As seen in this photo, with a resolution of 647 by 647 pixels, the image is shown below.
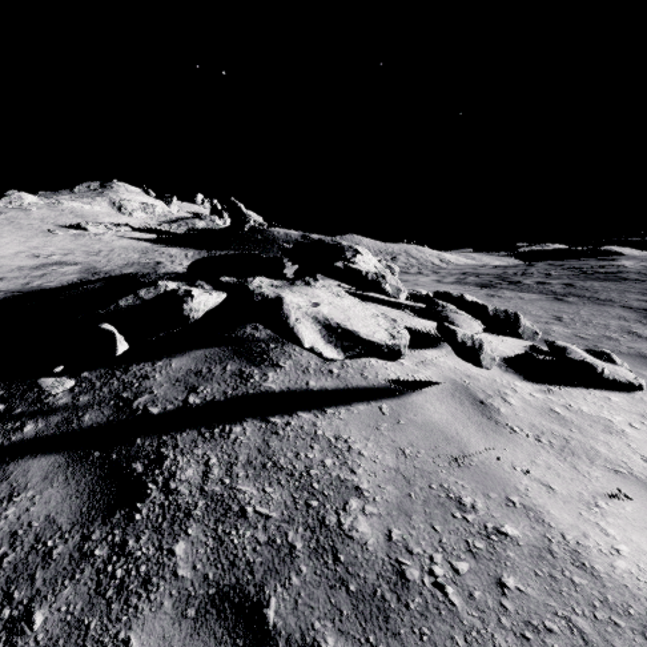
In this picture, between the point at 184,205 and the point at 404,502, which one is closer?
the point at 404,502

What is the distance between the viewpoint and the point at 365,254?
5942mm

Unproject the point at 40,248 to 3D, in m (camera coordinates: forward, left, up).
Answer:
(27.60, 19.15, 5.07)

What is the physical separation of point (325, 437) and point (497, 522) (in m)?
1.31

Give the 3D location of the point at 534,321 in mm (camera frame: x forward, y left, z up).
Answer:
(8748, -4128, 23)

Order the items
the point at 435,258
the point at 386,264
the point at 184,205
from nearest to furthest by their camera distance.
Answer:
the point at 386,264 → the point at 435,258 → the point at 184,205

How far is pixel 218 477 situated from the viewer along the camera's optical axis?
2941 mm

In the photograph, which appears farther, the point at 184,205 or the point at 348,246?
the point at 184,205

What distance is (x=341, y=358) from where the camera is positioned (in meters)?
2.81

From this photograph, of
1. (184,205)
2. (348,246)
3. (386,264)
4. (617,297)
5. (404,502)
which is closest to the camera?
(404,502)

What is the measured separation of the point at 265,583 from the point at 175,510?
809mm

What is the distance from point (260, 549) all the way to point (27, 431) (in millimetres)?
2398

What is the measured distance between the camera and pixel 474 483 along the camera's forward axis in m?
2.94

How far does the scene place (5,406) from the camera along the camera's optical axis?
3.75 meters

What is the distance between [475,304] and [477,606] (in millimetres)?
5680

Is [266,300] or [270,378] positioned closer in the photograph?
[266,300]

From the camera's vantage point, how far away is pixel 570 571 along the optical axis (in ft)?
7.64

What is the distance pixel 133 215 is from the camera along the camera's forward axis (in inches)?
1989

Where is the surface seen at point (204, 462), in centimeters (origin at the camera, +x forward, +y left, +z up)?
(308, 89, -104)

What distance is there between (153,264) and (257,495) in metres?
28.0

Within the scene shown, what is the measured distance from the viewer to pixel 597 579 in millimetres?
2288

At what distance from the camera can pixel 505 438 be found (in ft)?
11.6

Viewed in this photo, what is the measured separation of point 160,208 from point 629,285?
53022mm
